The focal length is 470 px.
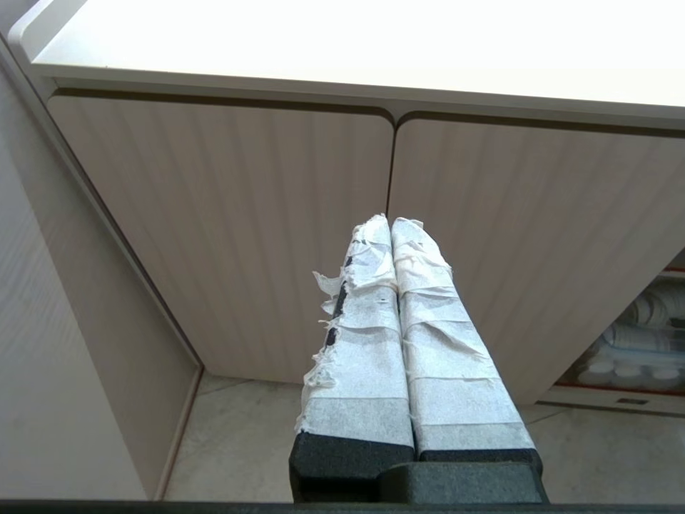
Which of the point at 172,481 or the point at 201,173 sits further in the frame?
the point at 172,481

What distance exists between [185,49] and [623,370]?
1.153 meters

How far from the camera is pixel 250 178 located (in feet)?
2.070

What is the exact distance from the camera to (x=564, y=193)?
581 mm

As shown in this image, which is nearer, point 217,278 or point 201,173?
point 201,173

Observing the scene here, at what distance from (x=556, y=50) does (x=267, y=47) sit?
33.0cm

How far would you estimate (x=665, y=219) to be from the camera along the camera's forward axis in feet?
1.945

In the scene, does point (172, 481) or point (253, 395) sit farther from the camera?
point (253, 395)

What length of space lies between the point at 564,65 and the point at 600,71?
0.130 feet

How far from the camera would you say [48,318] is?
2.245 feet

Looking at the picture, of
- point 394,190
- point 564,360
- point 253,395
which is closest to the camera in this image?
point 394,190

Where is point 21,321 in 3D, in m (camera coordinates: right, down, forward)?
(-0.431, 0.087, 0.632)

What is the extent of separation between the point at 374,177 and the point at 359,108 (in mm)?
101

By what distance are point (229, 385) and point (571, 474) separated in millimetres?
921

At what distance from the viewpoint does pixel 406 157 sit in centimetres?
56.8

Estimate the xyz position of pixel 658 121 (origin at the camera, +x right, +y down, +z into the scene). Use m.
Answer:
(0.340, -0.146, 0.495)

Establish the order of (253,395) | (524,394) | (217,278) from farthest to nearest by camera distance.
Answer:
(253,395)
(524,394)
(217,278)

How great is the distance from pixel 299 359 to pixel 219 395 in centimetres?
31.2

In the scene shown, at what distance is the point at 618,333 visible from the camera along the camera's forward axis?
1.041 meters

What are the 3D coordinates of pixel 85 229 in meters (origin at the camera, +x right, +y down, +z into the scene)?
(-0.408, -0.043, 0.751)

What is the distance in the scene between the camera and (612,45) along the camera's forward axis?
543 millimetres

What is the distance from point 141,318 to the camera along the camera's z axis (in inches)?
37.72

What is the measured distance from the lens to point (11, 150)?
1.934ft
